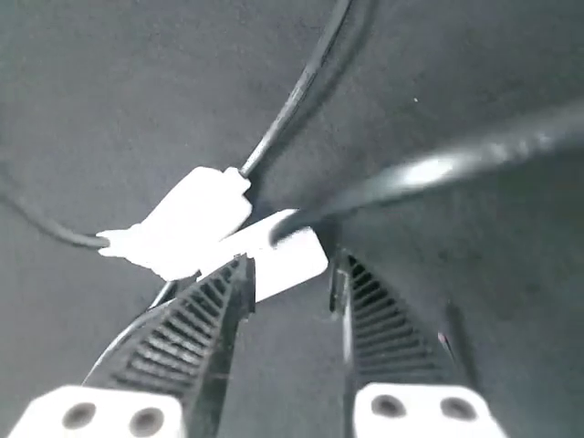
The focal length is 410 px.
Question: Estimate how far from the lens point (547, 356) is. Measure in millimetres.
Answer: approx. 150mm

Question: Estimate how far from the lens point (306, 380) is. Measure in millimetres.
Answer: approx. 184mm

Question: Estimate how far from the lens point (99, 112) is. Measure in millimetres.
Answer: approx. 222mm

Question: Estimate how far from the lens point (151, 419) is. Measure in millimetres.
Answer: approx. 75mm

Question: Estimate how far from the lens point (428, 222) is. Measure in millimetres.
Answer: approx. 163mm

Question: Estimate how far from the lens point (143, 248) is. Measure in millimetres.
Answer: approx. 167mm

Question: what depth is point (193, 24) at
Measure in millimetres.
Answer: approx. 200mm

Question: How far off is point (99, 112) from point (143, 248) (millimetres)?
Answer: approx. 97mm

